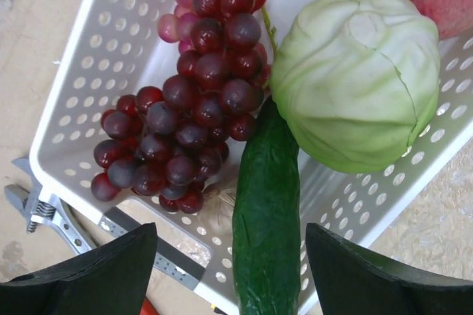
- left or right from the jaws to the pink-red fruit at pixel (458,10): right
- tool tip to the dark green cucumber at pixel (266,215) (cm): 3.7
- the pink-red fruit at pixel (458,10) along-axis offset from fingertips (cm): 7.4
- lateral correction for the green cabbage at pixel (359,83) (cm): 5.9 to the right
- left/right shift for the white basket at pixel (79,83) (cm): 9.8 to the left
